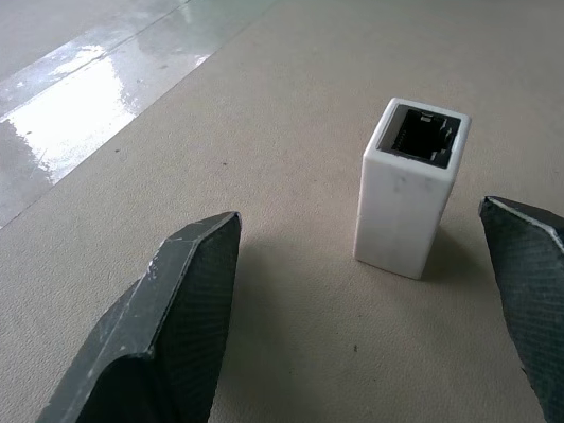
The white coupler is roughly 0.017 metres across.
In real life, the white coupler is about 0.039 metres long.
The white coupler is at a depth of 0.081 metres.
